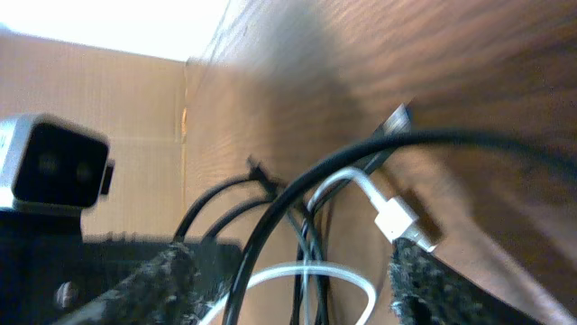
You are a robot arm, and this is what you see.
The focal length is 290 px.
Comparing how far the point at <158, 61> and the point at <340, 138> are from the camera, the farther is the point at <158, 61>.
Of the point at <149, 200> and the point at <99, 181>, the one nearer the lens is the point at <99, 181>.
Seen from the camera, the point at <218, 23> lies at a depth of 46.1 centimetres.
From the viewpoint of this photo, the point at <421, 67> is 13.0 centimetres away.
